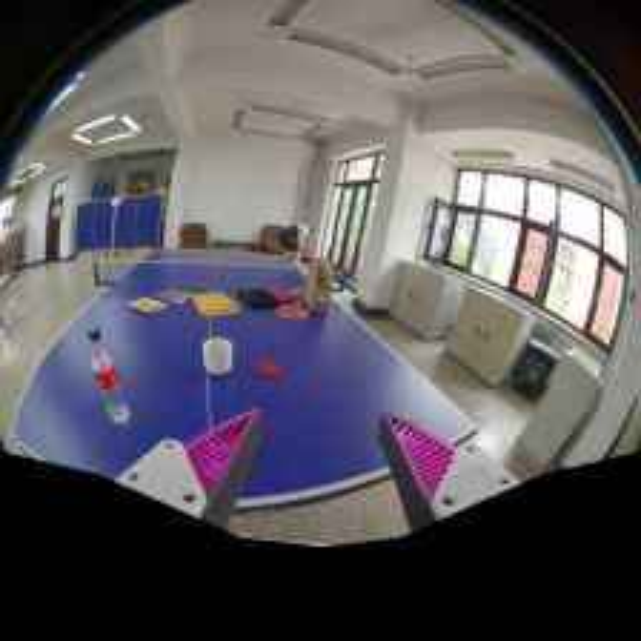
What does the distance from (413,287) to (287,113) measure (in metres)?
3.644

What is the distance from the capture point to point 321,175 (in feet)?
20.286

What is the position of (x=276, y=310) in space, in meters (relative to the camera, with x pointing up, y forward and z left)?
(0.047, 1.278, 0.231)

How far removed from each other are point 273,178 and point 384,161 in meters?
3.827

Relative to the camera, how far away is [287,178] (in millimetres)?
6126

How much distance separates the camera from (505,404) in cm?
202.8

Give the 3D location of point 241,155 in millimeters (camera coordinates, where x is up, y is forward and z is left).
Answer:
(4345, 5349, 2102)

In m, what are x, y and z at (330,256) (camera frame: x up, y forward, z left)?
(1.607, 6.200, -0.240)

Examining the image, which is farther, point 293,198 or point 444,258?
point 293,198

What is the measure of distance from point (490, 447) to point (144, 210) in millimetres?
7701

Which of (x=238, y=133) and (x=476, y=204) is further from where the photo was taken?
(x=238, y=133)

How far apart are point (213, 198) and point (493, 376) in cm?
698.8

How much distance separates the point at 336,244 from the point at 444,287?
359.1 cm

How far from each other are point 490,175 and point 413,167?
1.434m

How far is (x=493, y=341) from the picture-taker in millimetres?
2319

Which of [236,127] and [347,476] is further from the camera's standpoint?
[236,127]

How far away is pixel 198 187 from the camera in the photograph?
17.439ft

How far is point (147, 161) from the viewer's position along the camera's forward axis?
5517 mm

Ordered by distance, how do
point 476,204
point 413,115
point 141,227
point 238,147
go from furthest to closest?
point 238,147 → point 141,227 → point 476,204 → point 413,115

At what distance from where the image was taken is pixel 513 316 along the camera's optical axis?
2.073 meters

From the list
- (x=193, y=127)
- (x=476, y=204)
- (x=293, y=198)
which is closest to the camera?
(x=476, y=204)

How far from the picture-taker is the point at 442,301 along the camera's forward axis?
9.851 ft

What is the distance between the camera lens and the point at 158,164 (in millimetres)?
5775
